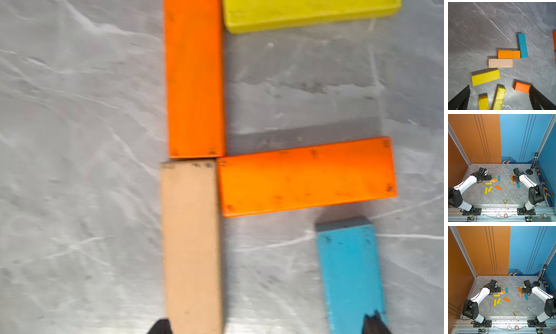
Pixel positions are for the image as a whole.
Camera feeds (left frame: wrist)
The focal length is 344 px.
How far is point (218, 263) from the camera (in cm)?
17.9
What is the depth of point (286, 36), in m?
0.192
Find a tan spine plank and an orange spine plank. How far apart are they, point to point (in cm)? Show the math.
Tan spine plank: at (191, 251), depth ≈ 17.9 cm
Orange spine plank: at (193, 65), depth ≈ 17.8 cm
Offset across the image ≈ 9.0 cm
Depth offset = 17.9 - 17.8 = 0.1 cm
Total distance = √(offset across the image² + depth offset²) = √(9.0² + 0.1²) = 9.0 cm
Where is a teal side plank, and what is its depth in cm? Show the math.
Location: (346, 278)
Opposite edges: (327, 315), (385, 308)
Span in pixels = √((385 - 327)² + (315 - 308)²) = 58 px
Physical span ≈ 3.0 cm
Distance = focal length · physical span / span in pixels = 344 · 3.0 / 58 = 17.8 cm
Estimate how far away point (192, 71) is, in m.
0.178
